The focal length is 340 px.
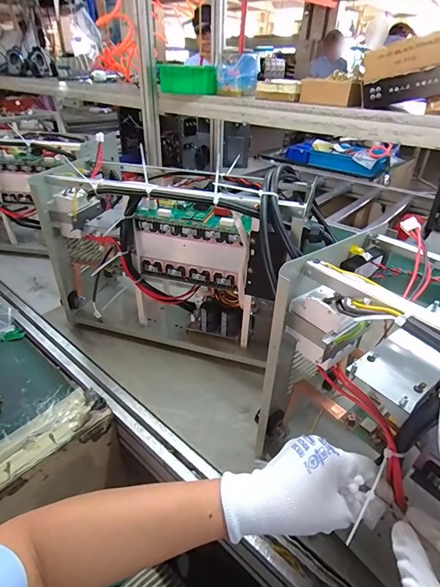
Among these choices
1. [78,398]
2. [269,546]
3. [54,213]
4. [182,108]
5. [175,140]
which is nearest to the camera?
[269,546]

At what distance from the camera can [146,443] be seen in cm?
51.1

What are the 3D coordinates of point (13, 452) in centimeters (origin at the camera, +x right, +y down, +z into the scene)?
(-29.0, 22.4, 47.9)

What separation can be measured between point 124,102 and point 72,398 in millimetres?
1274

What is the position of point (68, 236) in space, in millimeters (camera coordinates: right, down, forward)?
(-279, -105, 628)

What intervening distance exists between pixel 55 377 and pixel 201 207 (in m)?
0.390

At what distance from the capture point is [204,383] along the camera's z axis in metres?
0.607

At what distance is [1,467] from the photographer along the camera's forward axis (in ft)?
1.505

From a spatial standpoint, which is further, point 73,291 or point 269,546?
point 73,291

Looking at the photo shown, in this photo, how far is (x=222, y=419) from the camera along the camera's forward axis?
54.7cm

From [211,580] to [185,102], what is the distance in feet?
4.047

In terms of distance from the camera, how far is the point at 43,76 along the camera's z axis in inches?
79.68

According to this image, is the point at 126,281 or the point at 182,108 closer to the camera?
the point at 126,281

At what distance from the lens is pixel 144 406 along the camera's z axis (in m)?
0.576

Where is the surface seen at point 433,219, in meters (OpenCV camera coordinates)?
(0.788, -0.273, 1.260)

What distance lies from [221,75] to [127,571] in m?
1.149

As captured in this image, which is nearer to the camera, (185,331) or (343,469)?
(343,469)

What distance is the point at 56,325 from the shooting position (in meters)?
0.764

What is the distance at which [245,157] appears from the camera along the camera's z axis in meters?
2.122

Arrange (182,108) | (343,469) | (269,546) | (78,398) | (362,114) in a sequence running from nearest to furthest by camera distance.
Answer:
(343,469), (269,546), (78,398), (362,114), (182,108)

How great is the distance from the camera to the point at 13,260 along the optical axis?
999mm

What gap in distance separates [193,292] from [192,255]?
37.5 centimetres

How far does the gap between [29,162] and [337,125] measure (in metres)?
0.782
